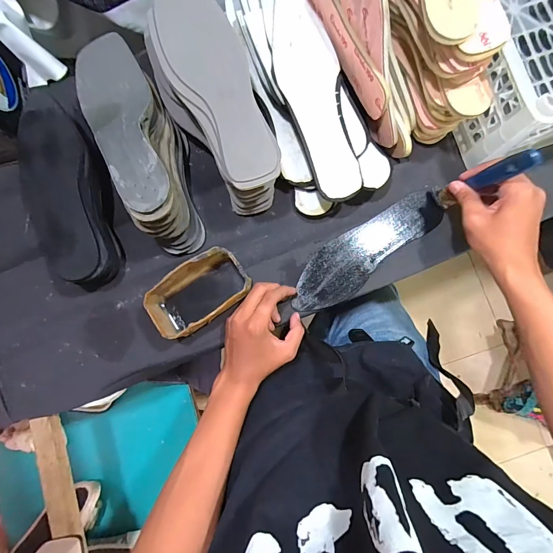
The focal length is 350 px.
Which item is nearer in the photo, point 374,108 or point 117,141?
point 117,141

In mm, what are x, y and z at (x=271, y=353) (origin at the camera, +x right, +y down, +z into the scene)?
(-7, 99, 445)

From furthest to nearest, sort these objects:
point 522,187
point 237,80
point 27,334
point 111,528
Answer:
1. point 111,528
2. point 27,334
3. point 237,80
4. point 522,187

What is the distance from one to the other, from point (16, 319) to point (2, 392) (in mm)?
100

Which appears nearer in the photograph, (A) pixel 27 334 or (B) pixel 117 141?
(B) pixel 117 141

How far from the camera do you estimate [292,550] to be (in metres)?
0.243

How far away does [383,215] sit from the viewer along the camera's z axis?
1.651 ft

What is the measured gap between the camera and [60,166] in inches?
17.32

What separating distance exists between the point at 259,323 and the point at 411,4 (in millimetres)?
404

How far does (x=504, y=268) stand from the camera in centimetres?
38.3

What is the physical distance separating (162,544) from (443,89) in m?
0.575

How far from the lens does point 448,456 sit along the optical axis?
12.01 inches

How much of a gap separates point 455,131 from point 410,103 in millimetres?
97

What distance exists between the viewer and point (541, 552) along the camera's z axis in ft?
0.675

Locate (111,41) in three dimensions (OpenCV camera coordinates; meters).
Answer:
(-0.202, -0.286, 0.421)

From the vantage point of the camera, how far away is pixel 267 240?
1.663ft

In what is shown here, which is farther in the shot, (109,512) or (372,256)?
(109,512)

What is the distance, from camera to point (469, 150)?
499 millimetres

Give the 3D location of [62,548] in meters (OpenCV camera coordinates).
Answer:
(-0.286, 0.362, 0.460)

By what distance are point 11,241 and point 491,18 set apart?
0.670 metres

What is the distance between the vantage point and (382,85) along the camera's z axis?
41.8 centimetres

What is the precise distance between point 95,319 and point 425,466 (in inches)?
17.44

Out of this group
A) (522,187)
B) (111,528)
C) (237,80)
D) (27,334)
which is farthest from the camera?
(111,528)
